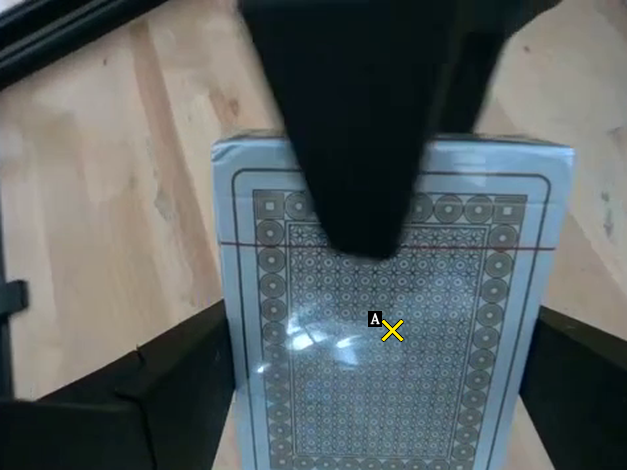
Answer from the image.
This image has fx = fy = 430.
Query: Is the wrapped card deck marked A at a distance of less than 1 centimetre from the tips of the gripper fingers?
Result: No
